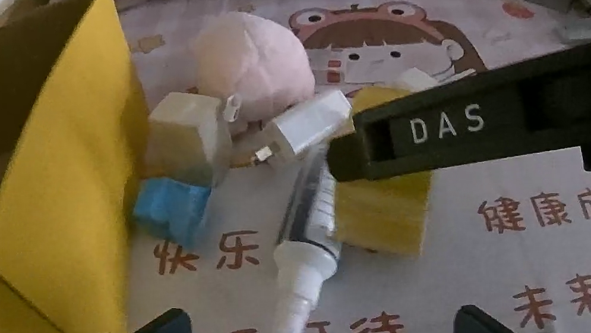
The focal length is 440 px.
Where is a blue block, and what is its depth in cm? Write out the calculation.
Position in the image: (172, 204)
Endpoints: (160, 238), (178, 180)
Apparent size = √((178 - 160)² + (238 - 180)²) = 61 px
Actual size ≈ 3.6 cm
Distance from the camera = focal length · actual size / apparent size = 440 · 3.6 / 61 = 26.0 cm
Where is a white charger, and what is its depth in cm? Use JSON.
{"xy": [306, 122], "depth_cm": 25.5}
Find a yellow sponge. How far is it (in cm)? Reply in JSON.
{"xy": [386, 211], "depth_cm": 19.9}
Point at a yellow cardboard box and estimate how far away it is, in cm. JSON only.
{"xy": [45, 175], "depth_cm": 15.8}
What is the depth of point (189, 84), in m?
0.36
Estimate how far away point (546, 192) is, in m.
0.27
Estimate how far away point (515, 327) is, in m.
0.21
